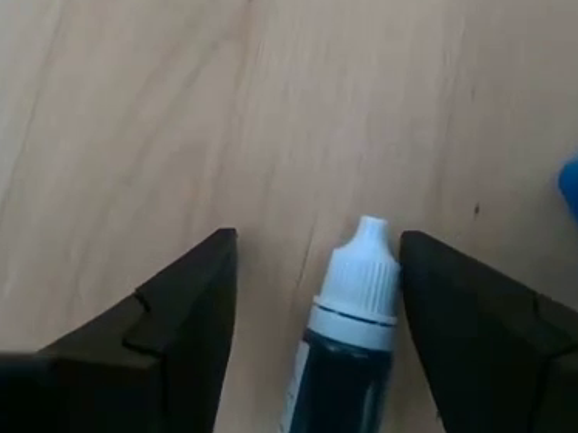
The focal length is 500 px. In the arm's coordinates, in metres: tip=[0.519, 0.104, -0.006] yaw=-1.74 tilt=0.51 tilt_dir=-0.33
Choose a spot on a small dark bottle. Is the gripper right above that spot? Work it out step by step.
Small dark bottle: pixel (336, 393)
Spot straight below the gripper: (326, 252)
Error right in the picture ≈ 0.000 m
Error up in the picture ≈ -0.027 m
Picture right, in the arm's axes = (cos(yaw), sin(yaw)) = (cos(-1.74), sin(-1.74)) = (-0.168, -0.986)
Picture up, in the arm's axes = (-sin(yaw), cos(yaw)) = (0.986, -0.168)
Move = error right × picture right + error up × picture up = 0.000 × (-0.168, -0.986) + (-0.027) × (0.986, -0.168) = (-0.027, 0.005) m
New position = tip + move = (0.519, 0.104) + (-0.027, 0.005) = (0.492, 0.109) m
Length of the move = √((-0.027)² + 0.005²) = 0.027 m
Lined up (within 0.02 m)? 0.027 ≥ 0.02, so no
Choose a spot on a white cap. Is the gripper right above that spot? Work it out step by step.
White cap: pixel (353, 314)
Spot straight below the gripper: (326, 252)
Error right in the picture ≈ 0.003 m
Error up in the picture ≈ -0.013 m
Picture right, in the arm's axes = (cos(yaw), sin(yaw)) = (cos(-1.74), sin(-1.74)) = (-0.168, -0.986)
Picture up, in the arm's axes = (-sin(yaw), cos(yaw)) = (0.986, -0.168)
Move = error right × picture right + error up × picture up = 0.003 × (-0.168, -0.986) + (-0.013) × (0.986, -0.168) = (-0.013, -0.001) m
New position = tip + move = (0.519, 0.104) + (-0.013, -0.001) = (0.506, 0.103) m
Length of the move = √((-0.013)² + (-0.001)²) = 0.013 m
Lined up (within 0.02 m)? 0.013 < 0.02, so yes
